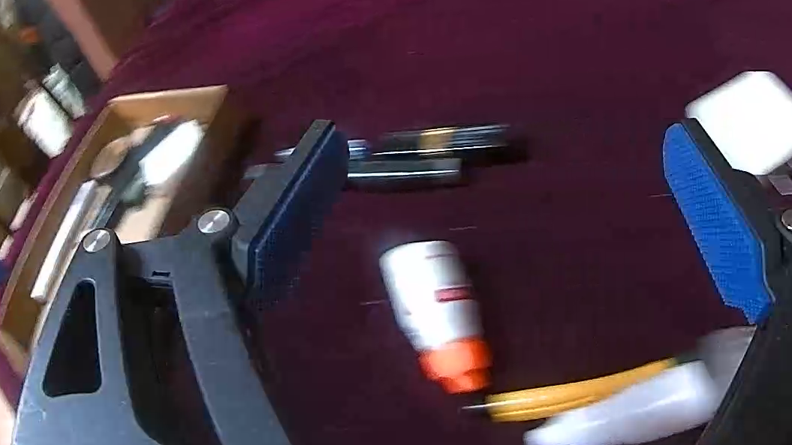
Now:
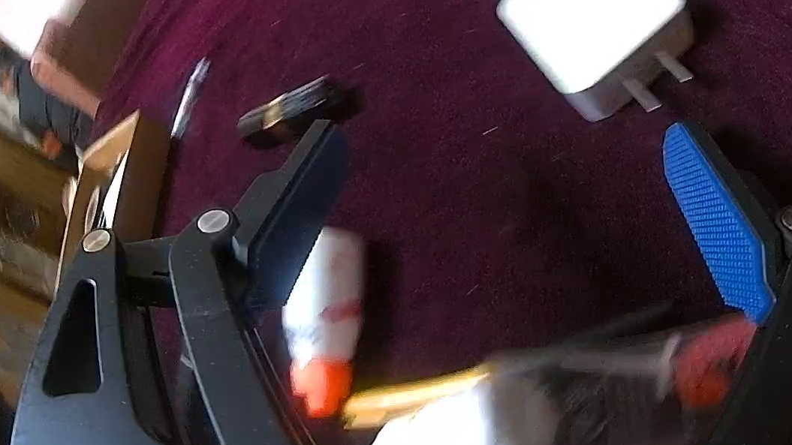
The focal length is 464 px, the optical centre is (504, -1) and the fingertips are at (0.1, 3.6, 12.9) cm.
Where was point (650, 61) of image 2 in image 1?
[784, 165]
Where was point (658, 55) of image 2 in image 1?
[790, 163]
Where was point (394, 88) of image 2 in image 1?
[556, 149]
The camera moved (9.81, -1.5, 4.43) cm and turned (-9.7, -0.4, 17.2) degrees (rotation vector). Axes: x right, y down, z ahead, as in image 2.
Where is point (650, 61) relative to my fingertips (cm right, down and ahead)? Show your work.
Match in image 1: (784, 165)
Lens distortion: too large to triangulate
Depth ≈ 13.8 cm
Right of the camera ≈ 4.5 cm
Down from the camera ≈ 1.9 cm
Offset = (right, down, depth) - fingertips = (4.5, 1.9, 13.8) - (0.1, 3.6, 12.9) = (4.4, -1.7, 0.9) cm
Between the fingers? maybe
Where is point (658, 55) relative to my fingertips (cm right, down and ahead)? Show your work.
Match in image 1: (790, 163)
Lens distortion: too large to triangulate
Depth ≈ 13.8 cm
Right of the camera ≈ 4.8 cm
Down from the camera ≈ 1.8 cm
Offset = (right, down, depth) - fingertips = (4.8, 1.8, 13.8) - (0.1, 3.6, 12.9) = (4.7, -1.8, 0.9) cm
Between the fingers? maybe
